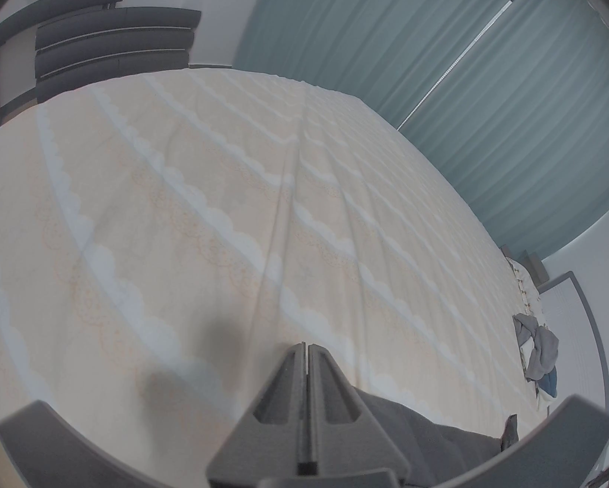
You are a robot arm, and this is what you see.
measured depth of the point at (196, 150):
16.1 cm
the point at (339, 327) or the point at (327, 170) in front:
the point at (339, 327)
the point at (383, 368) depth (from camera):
13.0 cm
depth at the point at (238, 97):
26.4 cm
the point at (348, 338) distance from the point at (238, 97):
36.5 cm
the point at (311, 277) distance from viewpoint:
14.4 cm
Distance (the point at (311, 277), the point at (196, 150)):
16.0 cm
